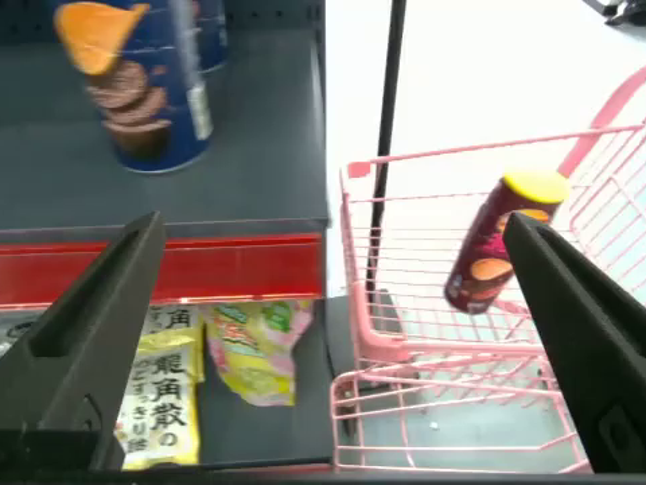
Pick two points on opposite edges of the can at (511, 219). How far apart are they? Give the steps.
Physical span ≈ 18.1 cm
Opposite edges: (451, 305), (545, 171)
Span in pixels = sqrt((545 - 451)^2 + (305 - 171)^2) = 164 px
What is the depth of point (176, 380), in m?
0.535
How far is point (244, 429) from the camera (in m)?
0.519
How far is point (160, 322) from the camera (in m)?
0.576
